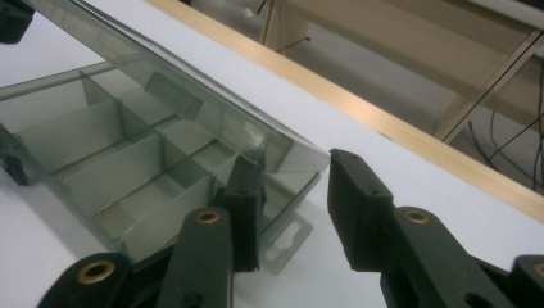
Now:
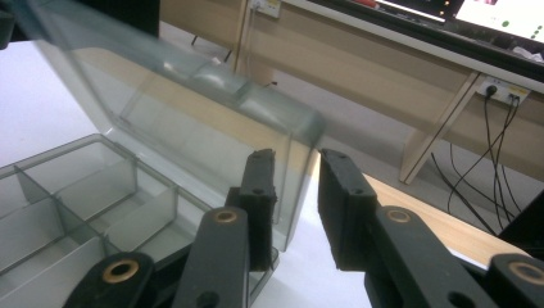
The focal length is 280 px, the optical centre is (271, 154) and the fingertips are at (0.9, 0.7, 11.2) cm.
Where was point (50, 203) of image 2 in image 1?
[112, 105]
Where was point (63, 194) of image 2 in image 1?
[124, 98]
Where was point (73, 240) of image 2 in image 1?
[130, 145]
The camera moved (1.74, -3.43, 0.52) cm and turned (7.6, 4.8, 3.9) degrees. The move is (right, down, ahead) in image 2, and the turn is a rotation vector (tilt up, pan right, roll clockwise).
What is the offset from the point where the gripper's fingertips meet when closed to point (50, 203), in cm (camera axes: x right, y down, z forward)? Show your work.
Match in image 1: (112, 105)
Lens distortion: small
Without the rotation = (112, 105) rotated by (-7.6, -4.8, -3.9) degrees = (80, 153)
Parallax in y = 153 - 203 = -50 px
Pixels from centre = 153 - 154 = -1 px
Depth = (focal length · move down - pixels from centre · move ahead) / parallax = (280 · (-3.43) - (-1) · 0.52) / (-50) = (-960.4 - (-0.52)) / (-50) = -959.88 / (-50) = 19.2 cm
Right of the camera ≈ -15.3 cm
Down from the camera ≈ 3.4 cm
Offset = (right, down, depth) - fingertips = (-15.3, 3.4, 19.2) - (0.9, 0.7, 11.2) = (-16.2, 2.7, 8.0) cm
Is that point where the fingertips would close? no
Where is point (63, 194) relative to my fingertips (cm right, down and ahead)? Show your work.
Match in image 1: (124, 98)
Lens distortion: small
Without the rotation = (124, 98) rotated by (-7.6, -4.8, -3.9) degrees = (93, 145)
Parallax in y = 145 - 194 = -49 px
Pixels from centre = 145 - 154 = -9 px
Depth = (focal length · move down - pixels from centre · move ahead) / parallax = (280 · (-3.43) - (-9) · 0.52) / (-49) = (-960.4 - (-4.68)) / (-49) = -955.72 / (-49) = 19.5 cm
Right of the camera ≈ -14.7 cm
Down from the camera ≈ 2.8 cm
Offset = (right, down, depth) - fingertips = (-14.7, 2.8, 19.5) - (0.9, 0.7, 11.2) = (-15.6, 2.1, 8.3) cm
Is that point where the fingertips would close? no
